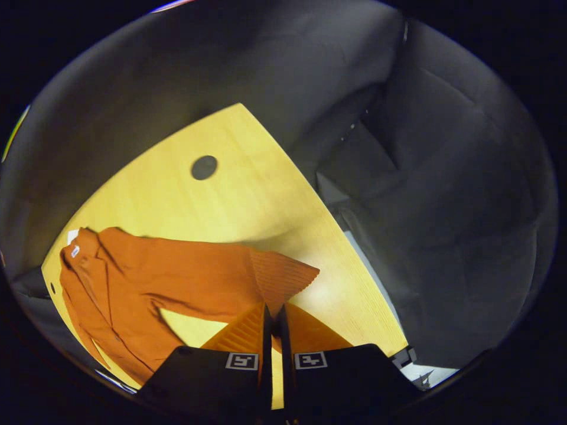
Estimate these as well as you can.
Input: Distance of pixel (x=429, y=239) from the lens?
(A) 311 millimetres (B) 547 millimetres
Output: B
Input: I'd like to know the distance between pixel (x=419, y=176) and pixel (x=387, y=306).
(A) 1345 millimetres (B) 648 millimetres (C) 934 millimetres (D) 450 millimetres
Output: D
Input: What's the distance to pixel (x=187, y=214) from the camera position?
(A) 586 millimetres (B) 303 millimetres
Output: B
